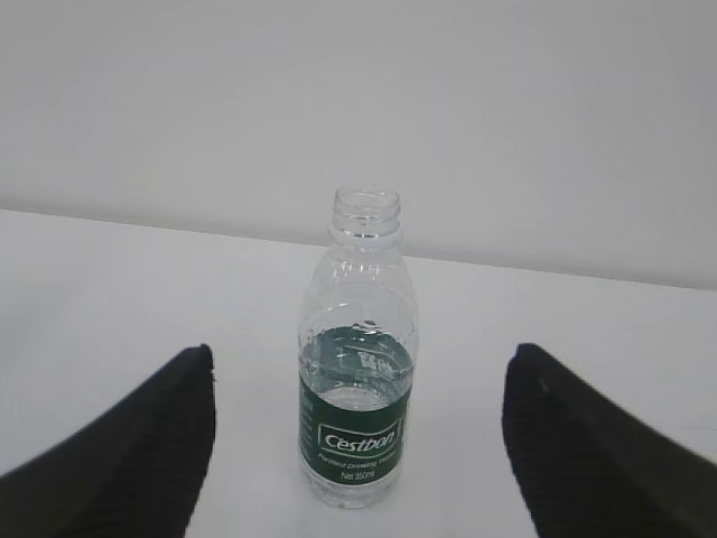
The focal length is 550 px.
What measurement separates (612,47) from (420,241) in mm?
233

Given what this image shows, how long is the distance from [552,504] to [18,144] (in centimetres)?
60.4

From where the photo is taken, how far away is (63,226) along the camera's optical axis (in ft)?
1.789

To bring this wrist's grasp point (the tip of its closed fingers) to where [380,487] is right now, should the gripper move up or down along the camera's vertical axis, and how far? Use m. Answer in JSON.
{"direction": "down", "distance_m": 0.100}

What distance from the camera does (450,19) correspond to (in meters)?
0.434

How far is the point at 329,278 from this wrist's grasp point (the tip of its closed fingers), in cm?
12.6

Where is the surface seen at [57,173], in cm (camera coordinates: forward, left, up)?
(56.1, 30.7, 7.7)

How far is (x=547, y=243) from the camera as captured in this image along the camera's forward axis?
20.92 inches

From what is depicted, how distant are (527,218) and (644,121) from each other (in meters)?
0.125

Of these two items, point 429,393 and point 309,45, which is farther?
point 309,45

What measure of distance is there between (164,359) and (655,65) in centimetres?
43.2

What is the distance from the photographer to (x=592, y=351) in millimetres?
420

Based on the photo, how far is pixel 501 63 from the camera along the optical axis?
44.7 centimetres

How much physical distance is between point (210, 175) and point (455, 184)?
23.8 cm

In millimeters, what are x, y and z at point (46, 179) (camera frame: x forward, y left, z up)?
(567, 322, 70)

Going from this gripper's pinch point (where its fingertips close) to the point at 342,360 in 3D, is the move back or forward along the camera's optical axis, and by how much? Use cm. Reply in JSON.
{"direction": "forward", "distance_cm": 12.6}

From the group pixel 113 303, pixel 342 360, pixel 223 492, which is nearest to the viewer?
pixel 342 360

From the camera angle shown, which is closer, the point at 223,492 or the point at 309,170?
the point at 223,492

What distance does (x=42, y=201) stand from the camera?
0.583m

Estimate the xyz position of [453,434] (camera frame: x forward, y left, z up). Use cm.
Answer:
(34.5, -5.8, -11.6)

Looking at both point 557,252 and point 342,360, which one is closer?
point 342,360

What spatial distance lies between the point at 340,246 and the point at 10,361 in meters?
0.287

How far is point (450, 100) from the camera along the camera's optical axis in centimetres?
46.8

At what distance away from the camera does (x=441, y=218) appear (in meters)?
0.530

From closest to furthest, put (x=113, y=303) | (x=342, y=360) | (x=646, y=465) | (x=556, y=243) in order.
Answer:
(x=646, y=465) < (x=342, y=360) < (x=113, y=303) < (x=556, y=243)

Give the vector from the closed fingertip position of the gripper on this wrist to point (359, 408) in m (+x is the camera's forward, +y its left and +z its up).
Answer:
(0.132, 0.000, -0.048)

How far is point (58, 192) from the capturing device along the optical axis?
22.60 inches
